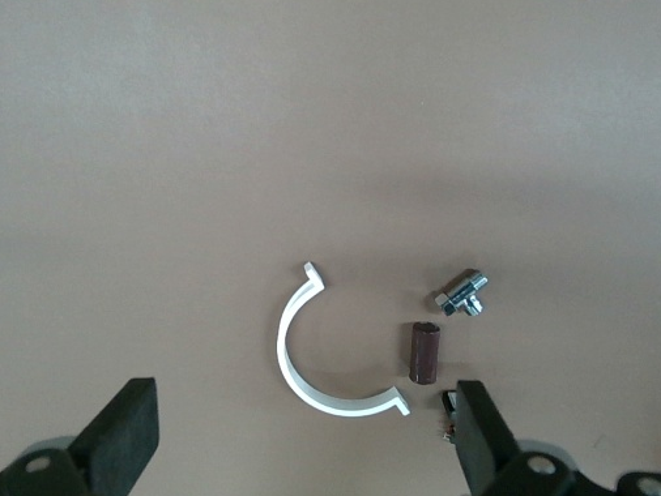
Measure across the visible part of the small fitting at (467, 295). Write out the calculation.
Actual size ≈ 5.8 cm
Opposite edges: (445, 314), (488, 279)
Size in the image = √((488 − 445)² + (314 − 279)²) = 55 px
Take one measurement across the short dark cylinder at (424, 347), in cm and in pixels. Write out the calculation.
Actual size ≈ 6.6 cm
Opposite edges: (422, 384), (426, 323)
Size in the image = √((426 − 422)² + (384 − 323)²) = 61 px
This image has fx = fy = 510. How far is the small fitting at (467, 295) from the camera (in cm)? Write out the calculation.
Distance from the camera = focal length × actual size ÷ size in the image = 510 × 5.8 ÷ 55 = 53.8 cm
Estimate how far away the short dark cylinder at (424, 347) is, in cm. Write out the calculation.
Distance from the camera = focal length × actual size ÷ size in the image = 510 × 6.6 ÷ 61 = 55.2 cm
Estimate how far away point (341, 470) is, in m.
0.584
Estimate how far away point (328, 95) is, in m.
0.508
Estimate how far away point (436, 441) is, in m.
0.586
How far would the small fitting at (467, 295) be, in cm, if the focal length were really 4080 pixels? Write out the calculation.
Distance from the camera = focal length × actual size ÷ size in the image = 4080 × 5.8 ÷ 55 = 430.3 cm
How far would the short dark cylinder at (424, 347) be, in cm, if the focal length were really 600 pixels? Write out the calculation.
Distance from the camera = focal length × actual size ÷ size in the image = 600 × 6.6 ÷ 61 = 64.9 cm
